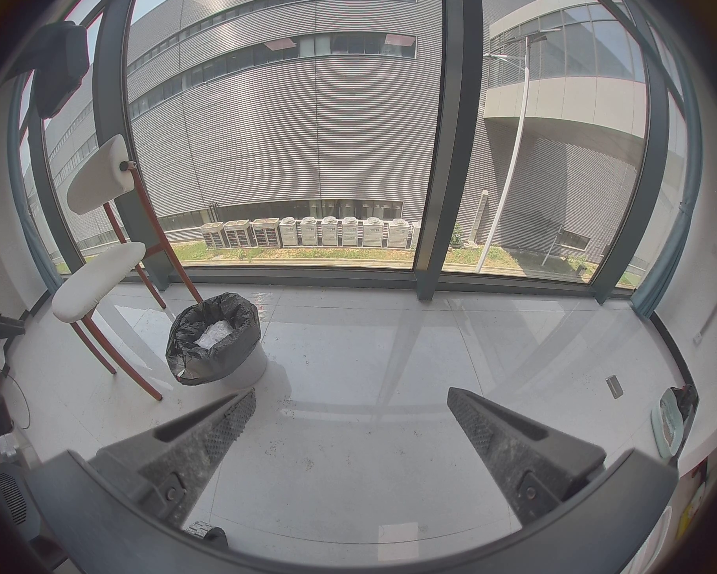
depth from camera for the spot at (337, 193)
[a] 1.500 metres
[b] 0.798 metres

b

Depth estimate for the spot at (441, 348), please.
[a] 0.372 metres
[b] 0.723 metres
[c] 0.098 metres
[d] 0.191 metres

b

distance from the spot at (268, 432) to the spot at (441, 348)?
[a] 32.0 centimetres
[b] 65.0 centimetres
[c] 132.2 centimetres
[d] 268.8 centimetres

b

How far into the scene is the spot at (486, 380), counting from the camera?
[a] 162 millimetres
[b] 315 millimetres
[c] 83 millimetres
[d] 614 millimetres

d

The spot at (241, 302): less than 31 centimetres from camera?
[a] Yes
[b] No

b

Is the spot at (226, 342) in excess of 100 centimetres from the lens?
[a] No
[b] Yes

a

